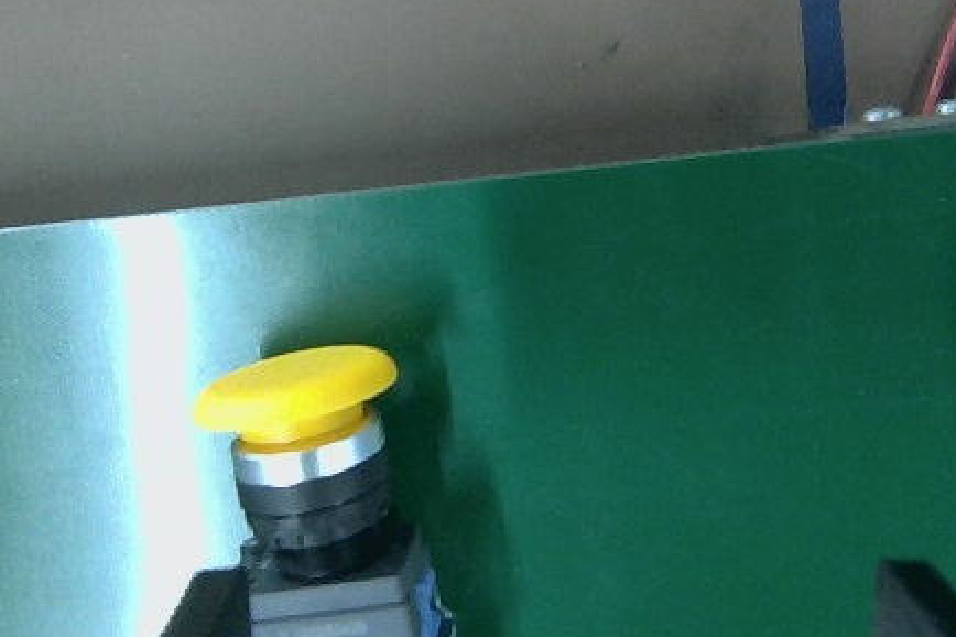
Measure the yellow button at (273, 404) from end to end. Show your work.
Physical span ≈ 4.0 cm
Edge pixels: (195, 420), (396, 380)
Span in pixels = √((396 - 195)² + (420 - 380)²) = 205 px
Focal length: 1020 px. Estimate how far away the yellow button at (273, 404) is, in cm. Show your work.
Distance = focal length · physical span / span in pixels = 1020 · 4.0 / 205 = 19.9 cm
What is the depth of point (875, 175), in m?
0.204
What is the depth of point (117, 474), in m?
0.224
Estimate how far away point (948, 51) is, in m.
0.263
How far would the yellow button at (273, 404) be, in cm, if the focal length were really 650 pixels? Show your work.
Distance = focal length · physical span / span in pixels = 650 · 4.0 / 205 = 12.7 cm
